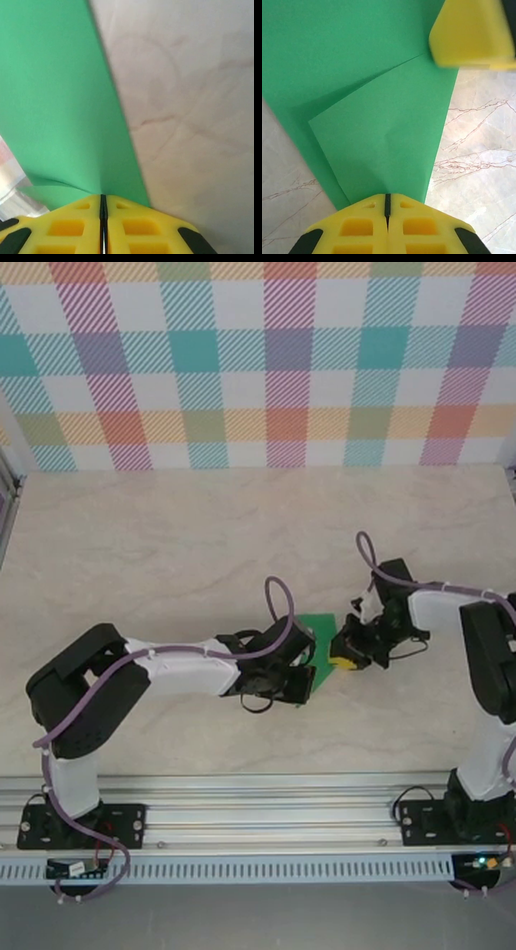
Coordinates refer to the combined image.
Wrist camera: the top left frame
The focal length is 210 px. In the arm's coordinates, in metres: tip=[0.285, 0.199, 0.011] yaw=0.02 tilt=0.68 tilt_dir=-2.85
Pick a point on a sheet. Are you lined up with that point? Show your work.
Sheet: at (38, 76)
Spot straight below the gripper: (107, 200)
Error right in the picture ~ -0.030 m
Error up in the picture ~ 0.053 m
Picture right, in the arm's axes = (cos(yaw), sin(yaw)) = (cos(0.02), sin(0.02)) = (1.000, 0.020)
Picture up, in the arm's axes = (-sin(yaw), cos(yaw)) = (-0.020, 1.000)
Move = error right * picture right + error up * picture up = -0.030 * (1.000, 0.020) + 0.053 * (-0.020, 1.000) = (-0.031, 0.052) m
New position = tip + move = (0.285, 0.199) + (-0.031, 0.052) = (0.254, 0.251) m
Distance to move = sqrt((-0.031)**2 + 0.052**2) = 0.061 m
Lined up (within 0.02 m)? 0.061 >= 0.02, so no
